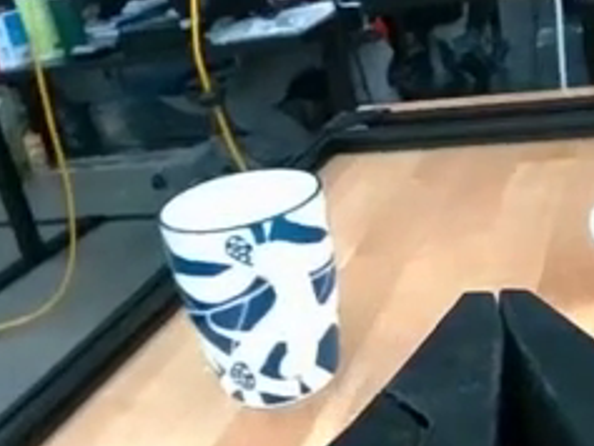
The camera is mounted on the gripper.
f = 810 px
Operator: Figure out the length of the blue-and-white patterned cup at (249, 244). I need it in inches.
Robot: 4.9
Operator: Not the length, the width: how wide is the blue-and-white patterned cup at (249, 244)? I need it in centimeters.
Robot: 7.5
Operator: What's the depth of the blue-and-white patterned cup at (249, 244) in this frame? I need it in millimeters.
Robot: 384
